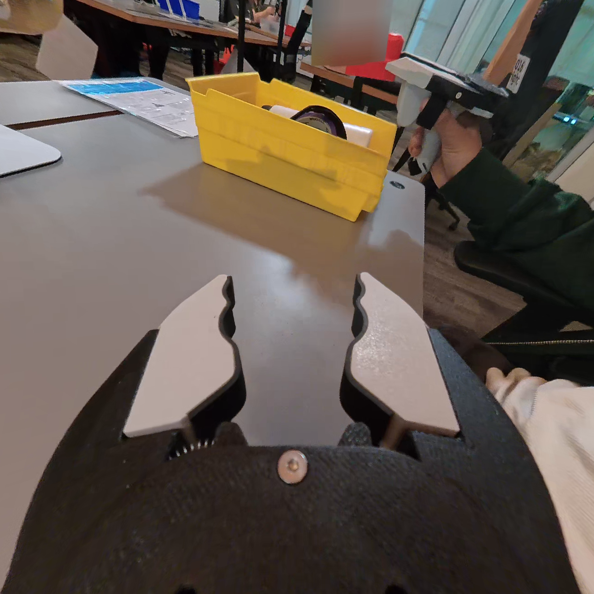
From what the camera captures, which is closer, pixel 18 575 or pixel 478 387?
pixel 18 575

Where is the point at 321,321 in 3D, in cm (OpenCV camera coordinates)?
(2.3, 2.4, 24.1)

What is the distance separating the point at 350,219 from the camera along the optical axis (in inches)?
15.04

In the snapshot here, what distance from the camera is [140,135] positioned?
41.2 centimetres

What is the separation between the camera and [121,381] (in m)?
0.072

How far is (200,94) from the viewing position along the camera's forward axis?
32.5 cm

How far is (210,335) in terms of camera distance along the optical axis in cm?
8.8

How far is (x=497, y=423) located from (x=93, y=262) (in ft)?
0.953

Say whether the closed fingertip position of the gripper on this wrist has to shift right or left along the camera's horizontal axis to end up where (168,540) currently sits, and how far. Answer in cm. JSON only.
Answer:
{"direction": "left", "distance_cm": 2.0}

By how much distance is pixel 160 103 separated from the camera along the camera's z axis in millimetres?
533

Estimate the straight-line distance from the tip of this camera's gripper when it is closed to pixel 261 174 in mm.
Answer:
300

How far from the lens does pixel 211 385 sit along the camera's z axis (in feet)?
0.231

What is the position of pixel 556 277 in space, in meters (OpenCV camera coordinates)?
(0.313, -0.023, 0.301)

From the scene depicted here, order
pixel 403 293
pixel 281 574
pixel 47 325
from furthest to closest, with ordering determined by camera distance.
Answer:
pixel 403 293 → pixel 47 325 → pixel 281 574

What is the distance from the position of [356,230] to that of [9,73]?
12.264ft

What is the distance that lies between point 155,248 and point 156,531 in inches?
10.20

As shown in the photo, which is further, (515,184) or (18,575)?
(515,184)

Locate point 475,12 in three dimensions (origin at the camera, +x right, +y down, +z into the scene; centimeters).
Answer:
(297.0, -473.3, 414.2)

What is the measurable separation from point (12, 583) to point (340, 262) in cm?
30.2

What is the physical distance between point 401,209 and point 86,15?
266.2cm

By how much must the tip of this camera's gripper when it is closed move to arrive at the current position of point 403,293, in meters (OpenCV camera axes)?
(0.129, 0.005, 0.156)

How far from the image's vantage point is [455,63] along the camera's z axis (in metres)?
4.520

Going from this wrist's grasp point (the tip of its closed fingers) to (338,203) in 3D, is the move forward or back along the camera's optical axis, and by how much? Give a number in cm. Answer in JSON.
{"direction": "forward", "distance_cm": 22.5}

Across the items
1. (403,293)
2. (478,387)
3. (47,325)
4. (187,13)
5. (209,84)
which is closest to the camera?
(478,387)

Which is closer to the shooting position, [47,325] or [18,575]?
[18,575]

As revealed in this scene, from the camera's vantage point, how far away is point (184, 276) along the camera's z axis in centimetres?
23.8

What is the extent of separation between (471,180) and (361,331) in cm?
36.8
